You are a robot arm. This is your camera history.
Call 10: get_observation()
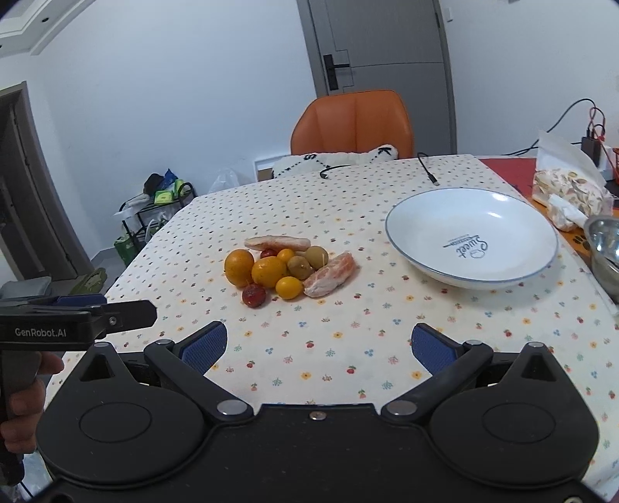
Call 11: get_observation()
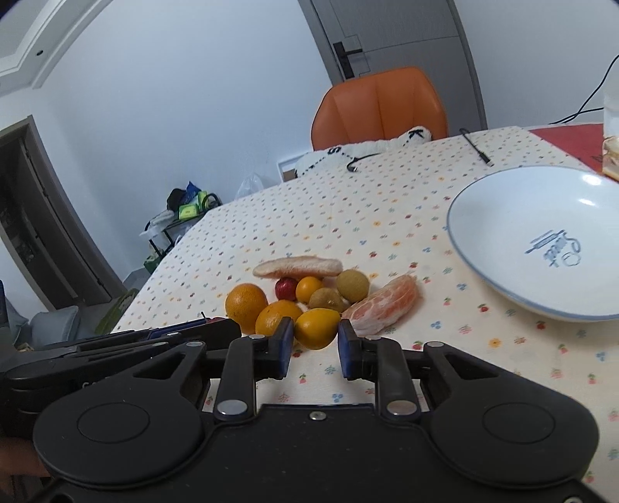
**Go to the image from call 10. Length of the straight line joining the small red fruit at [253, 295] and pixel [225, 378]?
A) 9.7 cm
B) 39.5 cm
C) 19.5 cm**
A

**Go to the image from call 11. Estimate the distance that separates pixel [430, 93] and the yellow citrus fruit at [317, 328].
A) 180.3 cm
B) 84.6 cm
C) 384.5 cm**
B

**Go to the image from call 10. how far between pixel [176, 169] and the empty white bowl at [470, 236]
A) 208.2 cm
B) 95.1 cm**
A

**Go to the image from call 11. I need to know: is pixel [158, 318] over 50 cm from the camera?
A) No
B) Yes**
A

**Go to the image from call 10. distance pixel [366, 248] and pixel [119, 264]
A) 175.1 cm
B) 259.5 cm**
B

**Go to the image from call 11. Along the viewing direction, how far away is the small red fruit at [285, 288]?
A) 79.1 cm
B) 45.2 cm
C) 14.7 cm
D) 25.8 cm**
D

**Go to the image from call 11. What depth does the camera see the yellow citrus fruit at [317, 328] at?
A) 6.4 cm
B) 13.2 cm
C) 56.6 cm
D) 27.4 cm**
B

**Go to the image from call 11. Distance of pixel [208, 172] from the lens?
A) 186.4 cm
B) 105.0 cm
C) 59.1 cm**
A

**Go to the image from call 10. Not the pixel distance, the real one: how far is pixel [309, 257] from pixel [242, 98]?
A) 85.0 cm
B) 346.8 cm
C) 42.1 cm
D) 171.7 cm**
D

